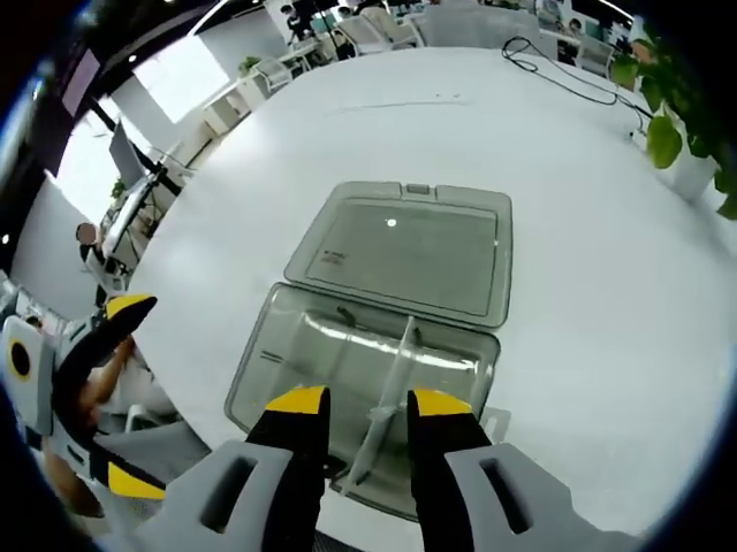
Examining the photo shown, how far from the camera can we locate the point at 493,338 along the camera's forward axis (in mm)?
119

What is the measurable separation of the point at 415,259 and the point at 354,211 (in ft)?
0.26

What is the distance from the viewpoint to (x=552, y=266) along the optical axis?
16.4 cm

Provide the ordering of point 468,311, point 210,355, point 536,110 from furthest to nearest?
1. point 536,110
2. point 210,355
3. point 468,311

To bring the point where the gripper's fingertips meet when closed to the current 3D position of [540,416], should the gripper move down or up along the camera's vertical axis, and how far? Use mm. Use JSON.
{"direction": "down", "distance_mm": 35}

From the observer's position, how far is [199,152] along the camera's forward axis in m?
3.35

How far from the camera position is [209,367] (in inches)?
8.82

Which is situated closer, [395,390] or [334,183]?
[395,390]

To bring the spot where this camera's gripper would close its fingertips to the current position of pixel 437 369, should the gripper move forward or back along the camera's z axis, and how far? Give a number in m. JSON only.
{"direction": "forward", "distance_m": 0.036}

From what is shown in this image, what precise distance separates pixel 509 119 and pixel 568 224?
21.1cm

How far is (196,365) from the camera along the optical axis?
232 mm

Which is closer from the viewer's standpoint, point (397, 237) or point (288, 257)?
point (397, 237)

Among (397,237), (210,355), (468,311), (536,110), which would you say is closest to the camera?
(468,311)

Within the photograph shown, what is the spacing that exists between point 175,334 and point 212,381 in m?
0.13

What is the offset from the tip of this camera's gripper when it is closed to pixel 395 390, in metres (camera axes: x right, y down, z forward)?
(0.014, 0.015, 0.033)

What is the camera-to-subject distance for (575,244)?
6.42 inches

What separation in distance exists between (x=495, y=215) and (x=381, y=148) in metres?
0.20

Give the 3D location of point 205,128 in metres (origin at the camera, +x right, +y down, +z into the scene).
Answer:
(-3.146, -2.948, 3.184)

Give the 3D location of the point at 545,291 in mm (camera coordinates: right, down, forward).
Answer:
(141, 8, 159)

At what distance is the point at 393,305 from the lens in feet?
0.50

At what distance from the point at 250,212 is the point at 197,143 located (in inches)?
193.93

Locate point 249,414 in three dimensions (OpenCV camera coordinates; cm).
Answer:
(-9.3, 10.4, 15.2)

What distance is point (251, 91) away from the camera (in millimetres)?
2437

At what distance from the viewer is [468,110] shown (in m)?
0.29

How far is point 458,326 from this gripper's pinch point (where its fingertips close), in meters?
0.06

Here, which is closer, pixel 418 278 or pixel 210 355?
pixel 418 278

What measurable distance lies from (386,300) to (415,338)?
0.119 feet
